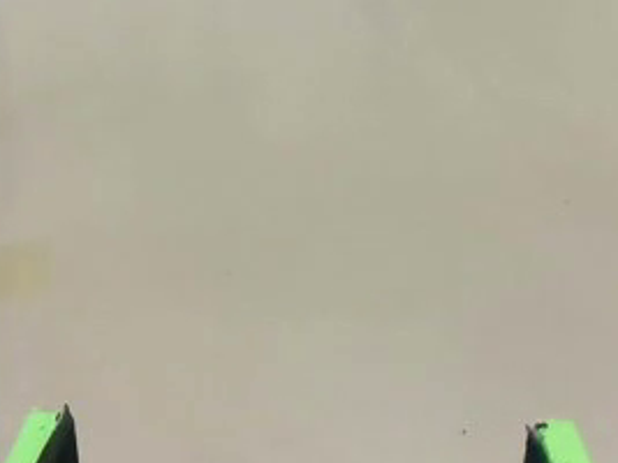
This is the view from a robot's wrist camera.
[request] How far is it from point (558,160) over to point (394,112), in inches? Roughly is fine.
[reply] 5in
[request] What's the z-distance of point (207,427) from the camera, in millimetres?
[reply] 470mm
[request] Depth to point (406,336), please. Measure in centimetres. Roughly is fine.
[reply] 49cm
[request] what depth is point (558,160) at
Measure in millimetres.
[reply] 548mm
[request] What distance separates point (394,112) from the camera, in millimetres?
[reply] 577mm
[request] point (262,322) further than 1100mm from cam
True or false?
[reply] false
